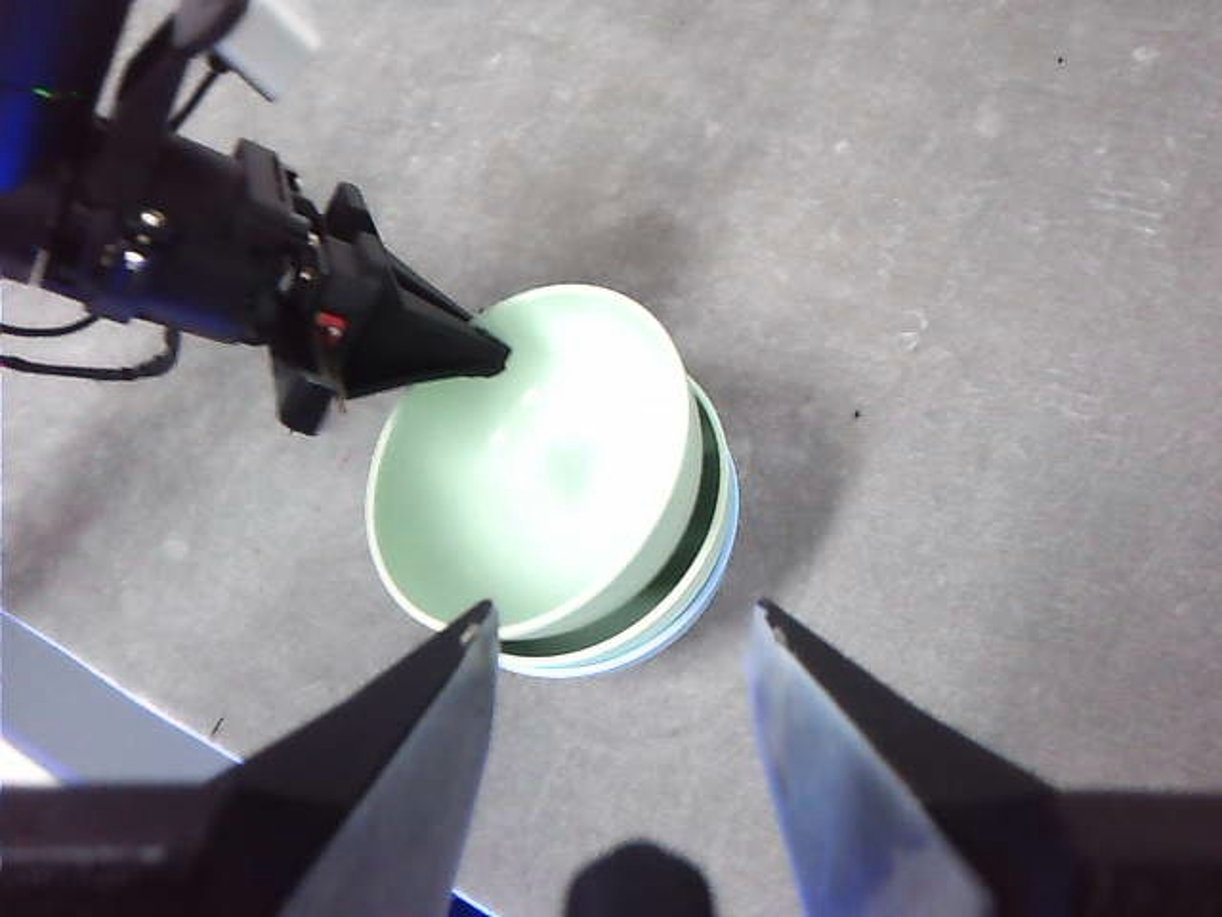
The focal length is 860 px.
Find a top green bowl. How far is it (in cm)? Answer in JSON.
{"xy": [531, 488], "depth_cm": 36.1}
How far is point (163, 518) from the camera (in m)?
0.47
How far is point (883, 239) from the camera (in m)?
0.44
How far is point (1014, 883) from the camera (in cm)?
6.2
